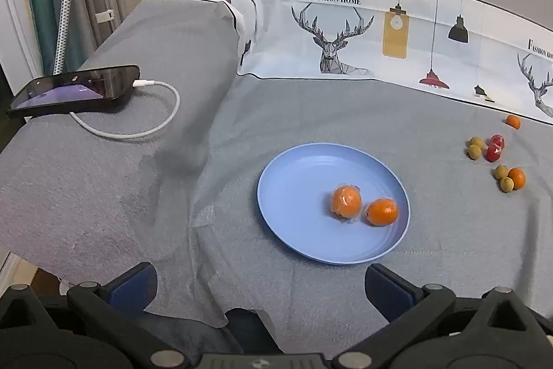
(1) If the phone near x=96, y=88 were shoved straight toward the round orange near x=383, y=213, which way would it slide in the camera's view, right or left?
Solution: right
(2) Held at the same distance in front of a wrist camera, which would block less of the view, the blue plate near x=297, y=183 or the round orange near x=383, y=213?
Solution: the round orange
(3) If this photo were printed on clear film and viewed from the front, would the round orange near x=383, y=213 be on the left or right of the phone near x=96, y=88?
Solution: right
